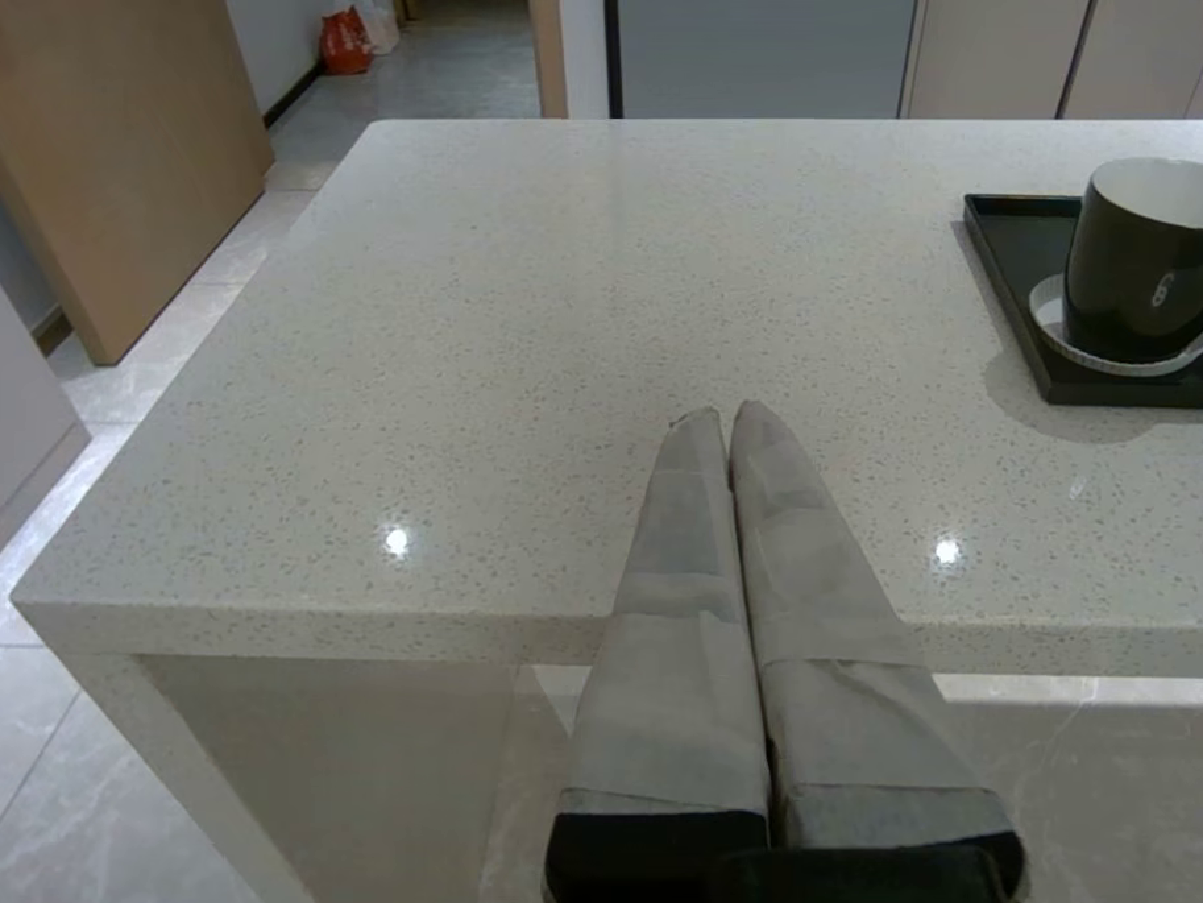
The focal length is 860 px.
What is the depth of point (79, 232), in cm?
174.1
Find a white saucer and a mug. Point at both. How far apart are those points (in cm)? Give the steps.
White saucer: pixel (1046, 294), depth ≈ 53.8 cm
Mug: pixel (1175, 215), depth ≈ 45.0 cm
Offset across the image ≈ 3.6 cm
Depth offset = 53.8 - 45.0 = 8.8 cm
Straight-line distance = √(offset across the image² + depth offset²) = √(3.6² + 8.8²) = 9.5 cm
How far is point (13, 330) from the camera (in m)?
1.462
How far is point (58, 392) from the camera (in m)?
1.571
